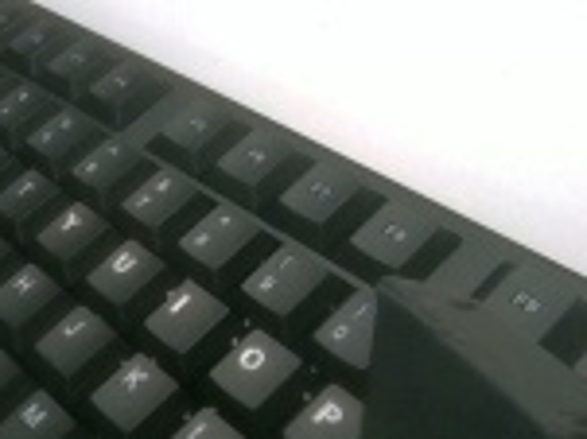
Work out which of point column 106, row 137 and point column 476, row 231 is closer to the camera. Return JSON.
Answer:
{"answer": "point column 476, row 231"}
Work out which of point column 460, row 351 and point column 172, row 203 is closer to the camera. Return JSON.
Answer:
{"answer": "point column 460, row 351"}
How far away does point column 546, row 246 sit from the point where this was shot in inches? Return JSON.
Answer:
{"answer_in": 7.9}
Can you tell if point column 231, row 227 is more than 3 in away from the camera? Return JSON.
Answer:
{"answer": true}
Estimate the camera's range to point column 445, row 196. (Unit: inches) Return JSON.
Answer:
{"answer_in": 8.3}
Work out how far point column 445, row 196 is from point column 231, row 227. (Unit: inches) Return JSON.
Answer:
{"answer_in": 2.1}
